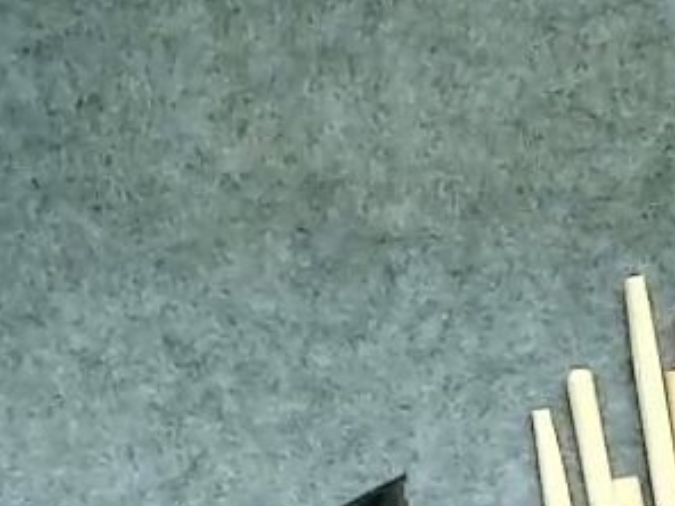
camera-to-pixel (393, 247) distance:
0.22 m
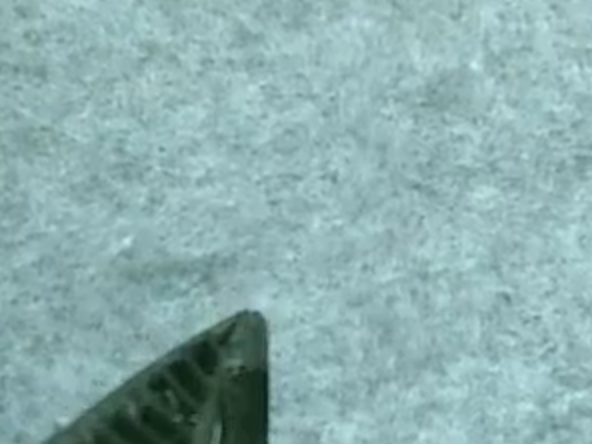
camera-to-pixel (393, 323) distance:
0.16 m
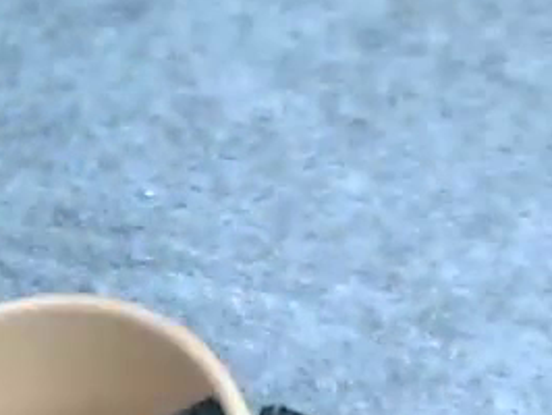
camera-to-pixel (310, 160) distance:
0.17 m
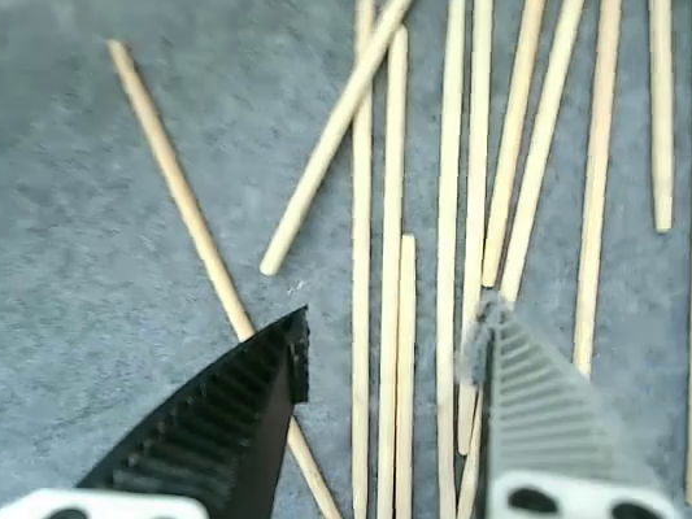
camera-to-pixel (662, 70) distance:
0.16 m
